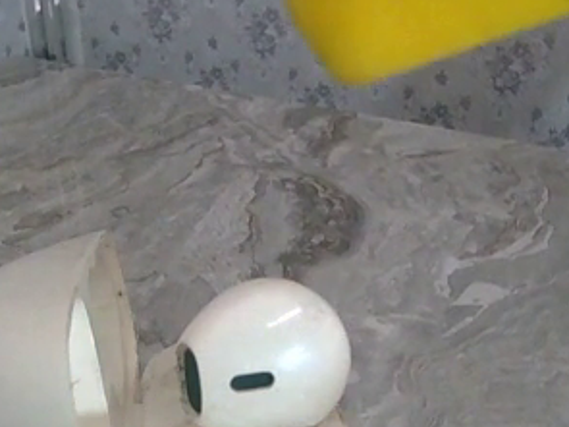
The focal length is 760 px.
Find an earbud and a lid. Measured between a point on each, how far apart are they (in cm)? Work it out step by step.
Earbud: pixel (265, 350), depth ≈ 6.5 cm
Lid: pixel (29, 364), depth ≈ 5.8 cm
Offset in the image plane ≈ 1.8 cm
Depth offset = 6.5 - 5.8 = 0.7 cm
Total distance = √(offset in the image plane² + depth offset²) = √(1.8² + 0.7²) = 1.9 cm
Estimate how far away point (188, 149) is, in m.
0.586
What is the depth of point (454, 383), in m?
0.369
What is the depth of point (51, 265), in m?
0.072
